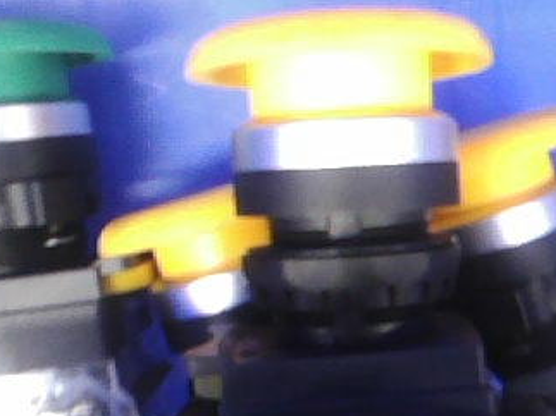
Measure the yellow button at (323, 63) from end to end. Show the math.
True size ≈ 3.7 cm
Edges: (186, 70), (490, 55)
Size in the image = sqrt((490 - 186)^2 + (70 - 55)^2) = 304 px
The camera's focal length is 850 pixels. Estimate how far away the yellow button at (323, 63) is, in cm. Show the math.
Distance from the camera = focal length * true size / size in the image = 850 * 3.7 / 304 = 10.3 cm
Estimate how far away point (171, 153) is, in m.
0.152
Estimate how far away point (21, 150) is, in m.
0.123
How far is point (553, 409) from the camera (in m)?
0.107
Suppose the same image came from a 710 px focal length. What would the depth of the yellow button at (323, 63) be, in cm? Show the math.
Distance from the camera = focal length * true size / size in the image = 710 * 3.7 / 304 = 8.6 cm
